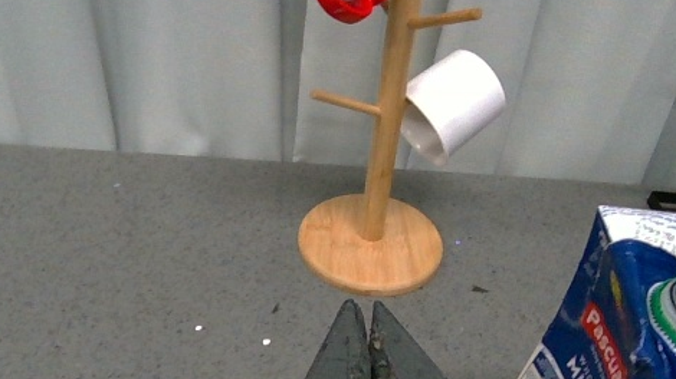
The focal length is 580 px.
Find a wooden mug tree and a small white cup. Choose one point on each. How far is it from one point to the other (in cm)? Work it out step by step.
Wooden mug tree: pixel (366, 243), depth ≈ 51.2 cm
Small white cup: pixel (455, 96), depth ≈ 43.3 cm
Offset in the image plane ≈ 12.8 cm
Depth offset = 51.2 - 43.3 = 7.9 cm
Straight-line distance = √(offset in the image plane² + depth offset²) = √(12.8² + 7.9²) = 15.0 cm
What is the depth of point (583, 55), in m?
0.56
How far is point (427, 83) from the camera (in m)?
0.44
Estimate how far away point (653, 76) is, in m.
0.57
